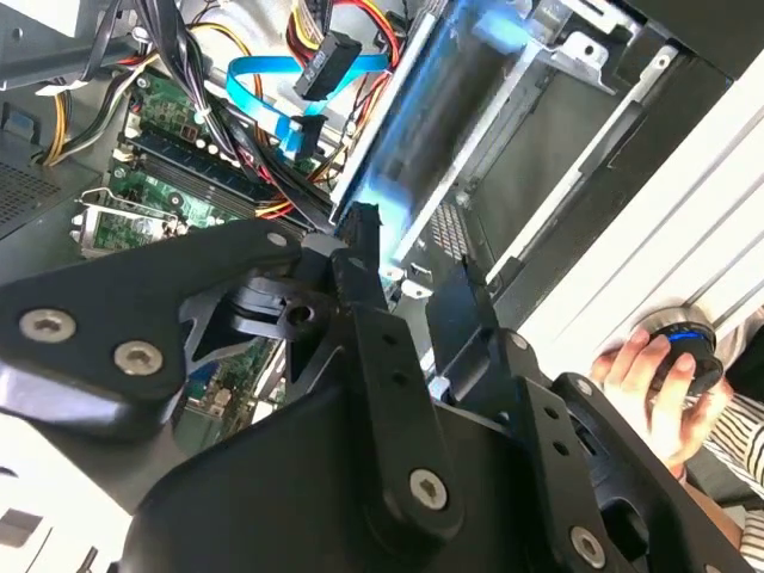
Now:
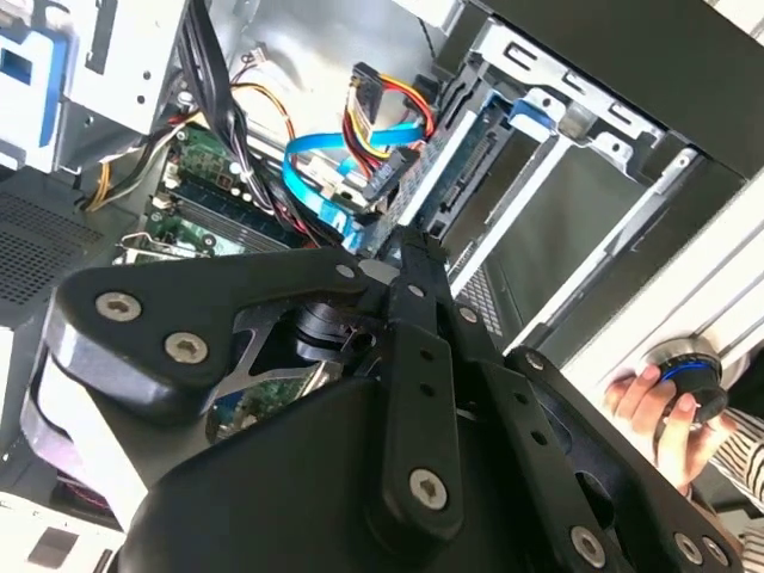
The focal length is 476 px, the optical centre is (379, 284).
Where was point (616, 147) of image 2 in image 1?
[589, 50]
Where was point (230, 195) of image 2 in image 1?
[196, 147]
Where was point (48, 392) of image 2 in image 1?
out of view
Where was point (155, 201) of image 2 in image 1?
[116, 153]
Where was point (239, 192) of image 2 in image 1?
[204, 144]
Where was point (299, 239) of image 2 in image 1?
[265, 192]
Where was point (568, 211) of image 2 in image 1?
[547, 153]
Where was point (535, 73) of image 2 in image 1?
out of view
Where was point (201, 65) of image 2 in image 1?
out of view
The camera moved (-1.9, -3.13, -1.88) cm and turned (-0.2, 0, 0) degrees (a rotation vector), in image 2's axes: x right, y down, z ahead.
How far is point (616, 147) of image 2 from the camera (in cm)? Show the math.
In image 1: (589, 50)
Lens distortion: small
With the camera's turn undone = (589, 50) rotated by (0.2, 0, 0) degrees = (589, 48)
Disparity in y = 48 - 147 = -99 px
Pixels from centre = 48 - 284 = -236 px
Depth = (focal length * move down - pixels from centre * move ahead) / disparity = (476 * (-3.13) - (-236) * (-1.88)) / (-99) = (-1489.88 - 443.68) / (-99) = -1933.56 / (-99) = 19.5 cm
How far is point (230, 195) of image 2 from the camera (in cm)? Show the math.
In image 1: (196, 147)
Lens distortion: small
With the camera's turn undone = (196, 147) rotated by (0.2, 0, 0) degrees = (196, 145)
Disparity in y = 145 - 195 = -50 px
Pixels from centre = 145 - 284 = -139 px
Depth = (focal length * move down - pixels from centre * move ahead) / disparity = (476 * (-3.13) - (-139) * (-1.88)) / (-50) = (-1489.88 - 261.32) / (-50) = -1751.2 / (-50) = 35.0 cm
